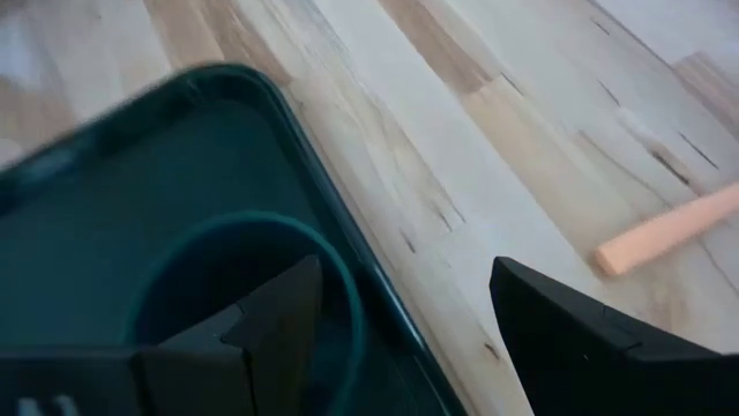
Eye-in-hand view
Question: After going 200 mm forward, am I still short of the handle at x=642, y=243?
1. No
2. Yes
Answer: 1

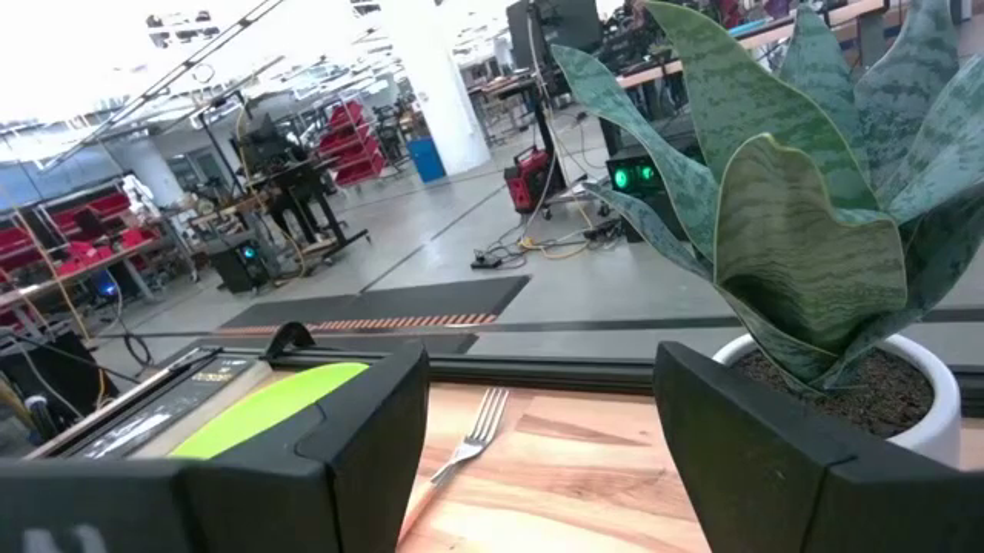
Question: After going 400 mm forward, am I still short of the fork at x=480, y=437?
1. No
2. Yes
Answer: 1

